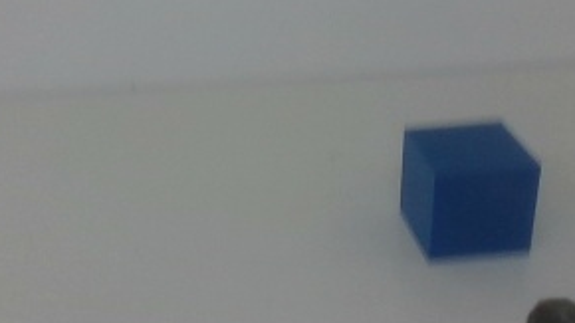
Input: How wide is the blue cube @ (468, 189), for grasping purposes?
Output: 7cm.
